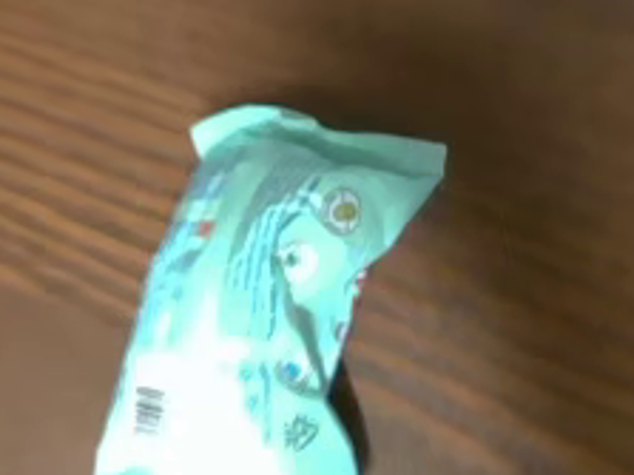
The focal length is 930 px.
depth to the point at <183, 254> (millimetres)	279
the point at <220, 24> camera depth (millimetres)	319
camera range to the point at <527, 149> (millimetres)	307
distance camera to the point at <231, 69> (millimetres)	316
